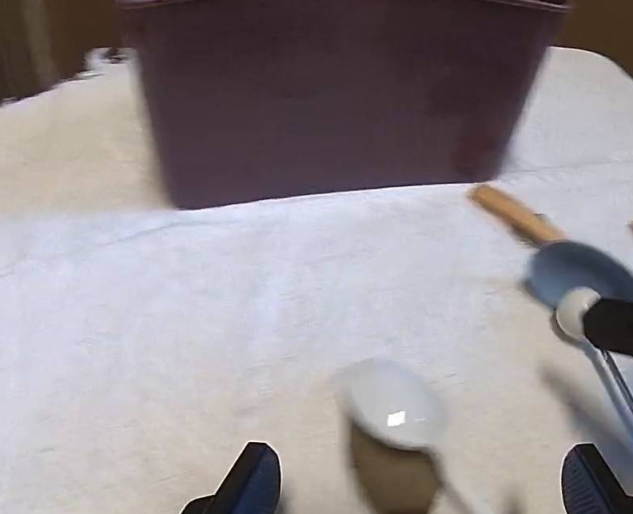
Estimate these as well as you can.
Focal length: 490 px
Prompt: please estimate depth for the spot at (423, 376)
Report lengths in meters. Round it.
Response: 0.18 meters.

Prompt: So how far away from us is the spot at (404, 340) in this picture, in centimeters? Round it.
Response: 19 centimeters.

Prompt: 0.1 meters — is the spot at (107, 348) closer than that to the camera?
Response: Nope.

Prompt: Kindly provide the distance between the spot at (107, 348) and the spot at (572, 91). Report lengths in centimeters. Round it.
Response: 36 centimeters.

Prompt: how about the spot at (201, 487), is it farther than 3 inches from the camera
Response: Yep.

